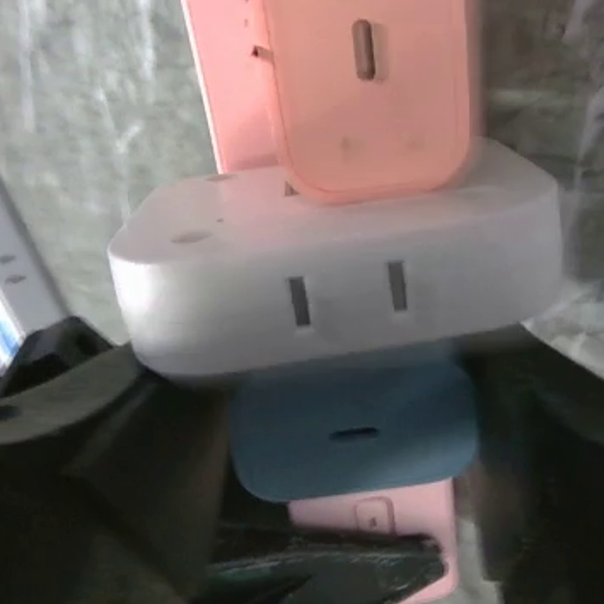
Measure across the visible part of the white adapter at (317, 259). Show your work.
Actual size ~ 6.0 cm
Edge pixels: (117, 290), (557, 224)
Size in pixels = sqrt((557 - 117)**2 + (290 - 224)**2) = 445 px
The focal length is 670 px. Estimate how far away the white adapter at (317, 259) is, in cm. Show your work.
Distance = focal length * actual size / size in pixels = 670 * 6.0 / 445 = 9.0 cm
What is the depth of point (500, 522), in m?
0.087
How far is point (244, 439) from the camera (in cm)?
10.9
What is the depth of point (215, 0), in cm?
12.0
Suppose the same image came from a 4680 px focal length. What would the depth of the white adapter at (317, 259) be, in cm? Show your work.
Distance = focal length * actual size / size in pixels = 4680 * 6.0 / 445 = 63.1 cm
